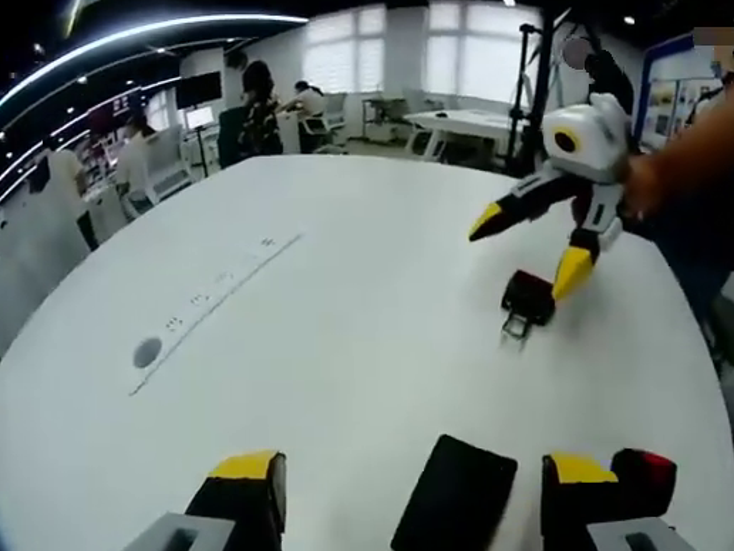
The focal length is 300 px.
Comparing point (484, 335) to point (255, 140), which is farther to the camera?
point (255, 140)

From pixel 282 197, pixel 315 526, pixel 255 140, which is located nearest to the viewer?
pixel 315 526

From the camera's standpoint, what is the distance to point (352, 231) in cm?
40.8

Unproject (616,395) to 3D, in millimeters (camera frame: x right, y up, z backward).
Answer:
(201, -92, -168)

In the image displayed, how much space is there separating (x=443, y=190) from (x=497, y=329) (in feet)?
1.18

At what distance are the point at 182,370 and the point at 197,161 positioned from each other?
394.8 centimetres

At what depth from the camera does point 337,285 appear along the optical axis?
1.018ft

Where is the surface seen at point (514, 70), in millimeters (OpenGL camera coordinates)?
(1730, 2758, -2916)

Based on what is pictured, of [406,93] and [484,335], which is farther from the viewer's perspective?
[406,93]

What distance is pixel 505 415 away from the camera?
175 mm

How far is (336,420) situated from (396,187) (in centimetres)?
45.5

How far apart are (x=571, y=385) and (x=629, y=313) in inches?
5.96

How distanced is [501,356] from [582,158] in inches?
7.65

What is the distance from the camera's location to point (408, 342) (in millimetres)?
240

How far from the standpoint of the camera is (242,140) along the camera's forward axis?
2.38 meters

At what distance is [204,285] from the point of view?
1.098ft

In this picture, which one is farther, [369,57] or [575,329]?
[369,57]

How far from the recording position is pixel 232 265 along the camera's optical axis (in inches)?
14.36

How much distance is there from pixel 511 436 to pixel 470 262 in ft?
0.69

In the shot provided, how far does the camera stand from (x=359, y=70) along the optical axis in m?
3.77

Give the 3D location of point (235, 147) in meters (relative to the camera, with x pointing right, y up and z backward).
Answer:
(-1.218, 1.178, -2.389)

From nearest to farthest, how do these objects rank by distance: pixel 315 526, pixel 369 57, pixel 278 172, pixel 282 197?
pixel 315 526
pixel 282 197
pixel 278 172
pixel 369 57

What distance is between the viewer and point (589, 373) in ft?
0.62
